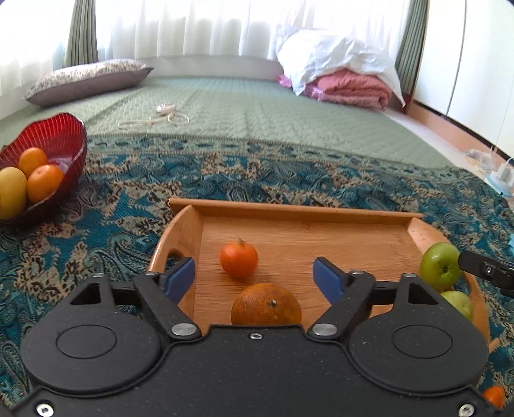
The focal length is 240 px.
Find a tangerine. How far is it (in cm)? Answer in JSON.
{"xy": [238, 259], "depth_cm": 20.9}
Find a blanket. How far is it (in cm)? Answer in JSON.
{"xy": [106, 205], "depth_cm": 27.9}
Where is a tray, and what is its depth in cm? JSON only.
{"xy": [289, 210], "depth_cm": 29.3}
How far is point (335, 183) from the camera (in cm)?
41.0
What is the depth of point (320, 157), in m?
0.486
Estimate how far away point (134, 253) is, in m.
0.228
